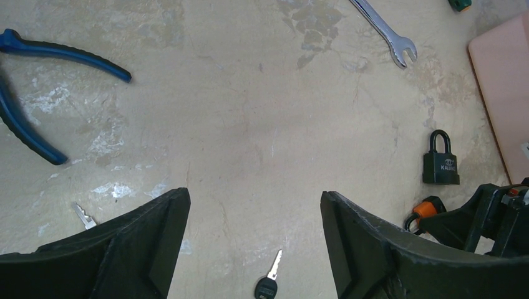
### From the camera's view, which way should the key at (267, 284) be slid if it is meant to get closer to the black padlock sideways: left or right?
right

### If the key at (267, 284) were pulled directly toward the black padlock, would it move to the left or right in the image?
right

